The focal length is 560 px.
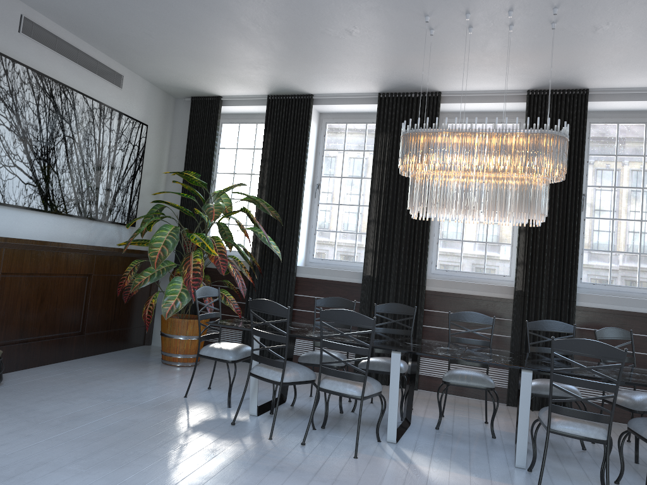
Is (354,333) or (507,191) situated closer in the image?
(354,333)

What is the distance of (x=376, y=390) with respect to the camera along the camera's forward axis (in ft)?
13.0

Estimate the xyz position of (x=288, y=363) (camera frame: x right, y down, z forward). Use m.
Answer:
(-0.27, 1.09, 4.25)

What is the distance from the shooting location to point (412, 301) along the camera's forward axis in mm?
6160

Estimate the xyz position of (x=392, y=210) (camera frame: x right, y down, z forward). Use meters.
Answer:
(0.78, -0.11, 6.36)

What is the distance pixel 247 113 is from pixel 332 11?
322cm

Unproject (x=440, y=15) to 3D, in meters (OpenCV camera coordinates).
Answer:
(0.94, -1.63, 4.47)

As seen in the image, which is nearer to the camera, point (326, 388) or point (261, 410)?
point (326, 388)

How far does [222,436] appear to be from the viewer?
3.87 m

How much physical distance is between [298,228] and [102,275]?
2.28 meters

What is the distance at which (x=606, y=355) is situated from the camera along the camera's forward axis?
324 centimetres

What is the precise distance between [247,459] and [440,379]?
310cm

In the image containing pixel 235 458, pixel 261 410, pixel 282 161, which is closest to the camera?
pixel 235 458

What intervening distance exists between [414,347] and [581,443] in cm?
155

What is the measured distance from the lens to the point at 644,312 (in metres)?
5.45

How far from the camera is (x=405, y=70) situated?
574 cm

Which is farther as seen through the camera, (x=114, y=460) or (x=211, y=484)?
(x=114, y=460)

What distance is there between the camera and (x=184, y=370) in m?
5.94

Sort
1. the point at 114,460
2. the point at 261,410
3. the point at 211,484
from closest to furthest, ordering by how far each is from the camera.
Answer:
the point at 211,484, the point at 114,460, the point at 261,410

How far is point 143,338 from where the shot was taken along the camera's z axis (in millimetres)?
7214

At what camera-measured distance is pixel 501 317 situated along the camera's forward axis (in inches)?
232

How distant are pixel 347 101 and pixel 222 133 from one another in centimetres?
195

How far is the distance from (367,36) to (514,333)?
10.9 feet
